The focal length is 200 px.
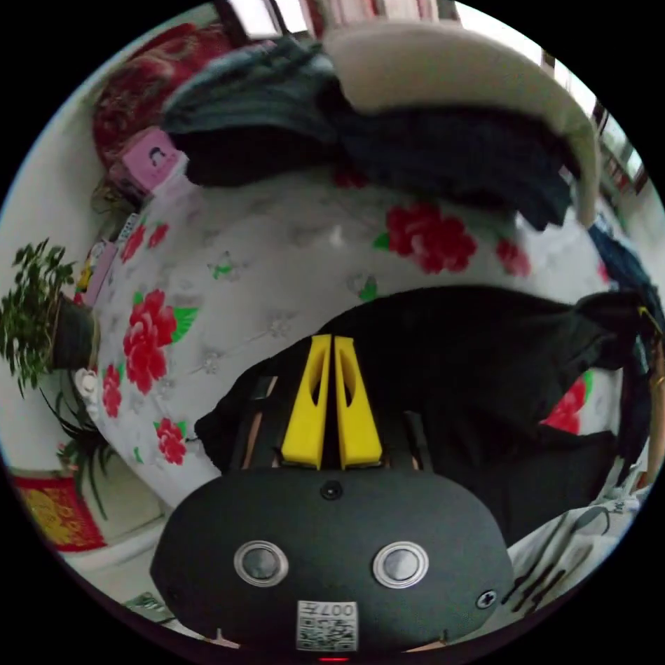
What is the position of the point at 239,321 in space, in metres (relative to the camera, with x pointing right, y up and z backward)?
(-0.131, 0.016, -0.260)

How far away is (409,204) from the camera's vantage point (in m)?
0.269

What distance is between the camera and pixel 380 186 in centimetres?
28.3

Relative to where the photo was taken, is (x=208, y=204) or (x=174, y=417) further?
(x=208, y=204)

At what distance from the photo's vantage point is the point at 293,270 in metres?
0.266

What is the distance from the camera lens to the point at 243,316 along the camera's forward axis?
0.261 meters

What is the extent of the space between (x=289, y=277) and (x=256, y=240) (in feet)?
0.318

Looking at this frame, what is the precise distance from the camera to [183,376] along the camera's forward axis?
25.4 cm

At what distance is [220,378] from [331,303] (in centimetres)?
18.5

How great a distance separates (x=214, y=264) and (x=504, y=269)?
47.6cm

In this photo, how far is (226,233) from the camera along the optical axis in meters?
0.300

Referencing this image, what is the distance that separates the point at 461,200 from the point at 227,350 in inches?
17.80

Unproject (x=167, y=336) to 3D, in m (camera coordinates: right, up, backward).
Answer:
(-0.286, -0.006, -0.272)

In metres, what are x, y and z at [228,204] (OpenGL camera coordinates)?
(-0.214, 0.260, -0.320)

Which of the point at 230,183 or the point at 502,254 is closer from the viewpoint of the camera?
the point at 502,254

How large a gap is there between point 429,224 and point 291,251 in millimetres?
217

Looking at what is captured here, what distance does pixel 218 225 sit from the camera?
1.015 ft

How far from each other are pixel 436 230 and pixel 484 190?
10.3cm

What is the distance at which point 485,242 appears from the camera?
243 millimetres

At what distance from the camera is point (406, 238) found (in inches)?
10.11

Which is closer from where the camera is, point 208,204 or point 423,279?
point 423,279
